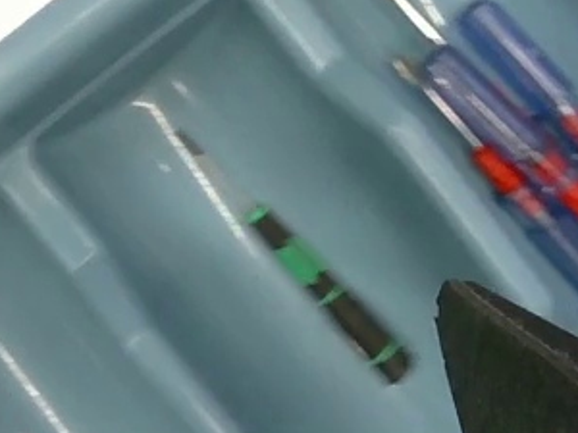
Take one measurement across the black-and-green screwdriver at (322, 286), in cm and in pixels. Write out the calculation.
True span ≈ 14.7 cm
Edge pixels: (179, 131), (404, 374)
Span in the image = √((404 - 179)² + (374 - 131)²) = 331 px
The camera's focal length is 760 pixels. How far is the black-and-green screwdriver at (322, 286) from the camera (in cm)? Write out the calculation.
Distance from the camera = focal length × true span / span in the image = 760 × 14.7 / 331 = 33.8 cm
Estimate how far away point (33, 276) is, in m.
0.32
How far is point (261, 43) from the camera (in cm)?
30.6
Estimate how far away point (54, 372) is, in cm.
32.5
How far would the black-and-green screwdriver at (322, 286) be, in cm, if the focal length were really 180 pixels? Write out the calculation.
Distance from the camera = focal length × true span / span in the image = 180 × 14.7 / 331 = 8.0 cm
